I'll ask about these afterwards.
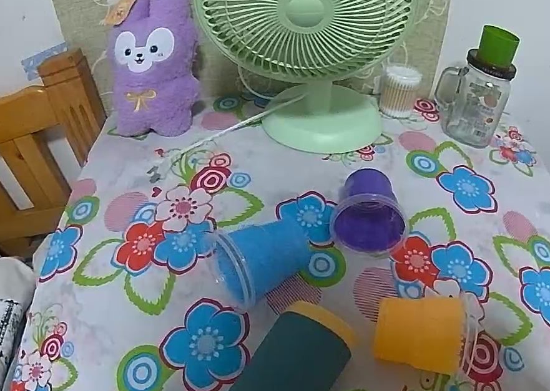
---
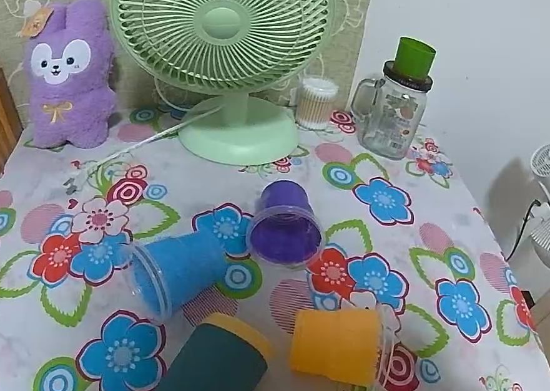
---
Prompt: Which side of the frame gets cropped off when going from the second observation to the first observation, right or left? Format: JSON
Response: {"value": "right"}

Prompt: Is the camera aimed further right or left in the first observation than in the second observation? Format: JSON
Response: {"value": "left"}

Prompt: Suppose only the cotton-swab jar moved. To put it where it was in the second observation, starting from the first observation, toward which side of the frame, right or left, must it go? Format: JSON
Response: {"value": "left"}

